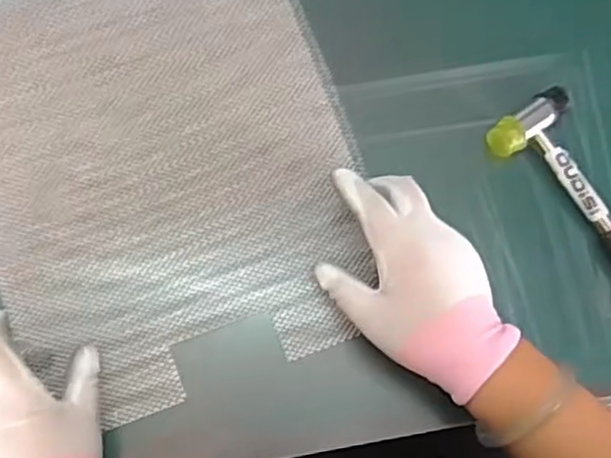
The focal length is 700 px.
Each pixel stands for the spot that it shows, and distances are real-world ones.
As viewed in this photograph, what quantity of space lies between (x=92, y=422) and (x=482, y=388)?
252 mm

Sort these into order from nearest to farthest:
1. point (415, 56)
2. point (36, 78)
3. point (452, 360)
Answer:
1. point (452, 360)
2. point (36, 78)
3. point (415, 56)

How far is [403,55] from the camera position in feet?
3.58

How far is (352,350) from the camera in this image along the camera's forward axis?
19.37 inches

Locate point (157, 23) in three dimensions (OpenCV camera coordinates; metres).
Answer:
(-0.109, -0.145, 0.530)

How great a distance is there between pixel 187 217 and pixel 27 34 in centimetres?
16.4

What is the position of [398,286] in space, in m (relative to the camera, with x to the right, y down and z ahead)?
(0.059, 0.038, 0.455)

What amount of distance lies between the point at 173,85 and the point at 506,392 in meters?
0.32

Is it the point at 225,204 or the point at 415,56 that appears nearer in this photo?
the point at 225,204

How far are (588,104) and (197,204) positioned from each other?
612 mm

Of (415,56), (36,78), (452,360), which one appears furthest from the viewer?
(415,56)

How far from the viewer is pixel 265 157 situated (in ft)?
1.73

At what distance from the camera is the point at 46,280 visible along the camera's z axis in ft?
1.54

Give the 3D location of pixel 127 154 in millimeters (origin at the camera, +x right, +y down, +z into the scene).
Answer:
(-129, -52, 511)

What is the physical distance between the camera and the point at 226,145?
0.53m

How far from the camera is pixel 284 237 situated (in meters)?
0.52

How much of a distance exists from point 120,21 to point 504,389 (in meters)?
0.37

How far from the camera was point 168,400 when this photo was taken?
1.564 feet

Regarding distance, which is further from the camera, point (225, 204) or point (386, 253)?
point (225, 204)

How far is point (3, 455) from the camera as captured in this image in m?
0.39

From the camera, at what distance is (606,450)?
16.65 inches

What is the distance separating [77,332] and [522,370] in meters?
0.30

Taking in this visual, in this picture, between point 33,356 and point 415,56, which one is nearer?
point 33,356
